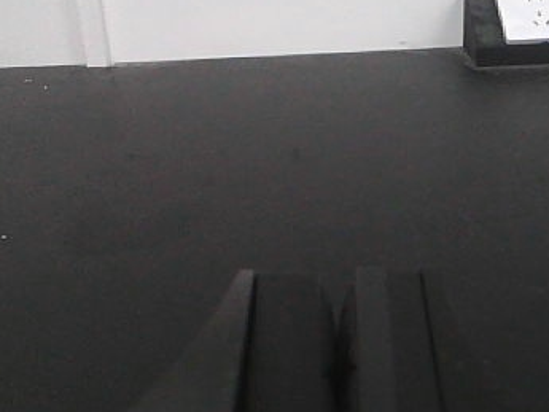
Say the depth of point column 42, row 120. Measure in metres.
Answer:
0.746 m
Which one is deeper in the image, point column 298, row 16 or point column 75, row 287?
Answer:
point column 298, row 16
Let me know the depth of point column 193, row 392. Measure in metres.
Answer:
0.091 m
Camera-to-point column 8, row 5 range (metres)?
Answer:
0.884 m
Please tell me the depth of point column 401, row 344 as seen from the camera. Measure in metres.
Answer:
0.098 m
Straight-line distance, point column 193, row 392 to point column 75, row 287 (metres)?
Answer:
0.401 m
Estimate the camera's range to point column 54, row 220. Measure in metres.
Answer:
0.557 m
